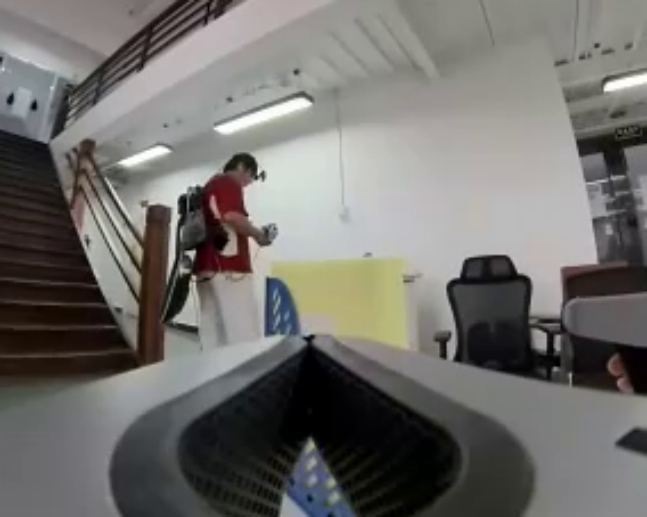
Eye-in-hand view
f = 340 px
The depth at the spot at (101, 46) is 5.28 m.
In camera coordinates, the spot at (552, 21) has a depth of 1.99 m.
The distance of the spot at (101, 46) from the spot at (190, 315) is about 5.74 m.
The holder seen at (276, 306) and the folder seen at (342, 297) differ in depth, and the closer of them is the folder.
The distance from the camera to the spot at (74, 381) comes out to 2.06 m.
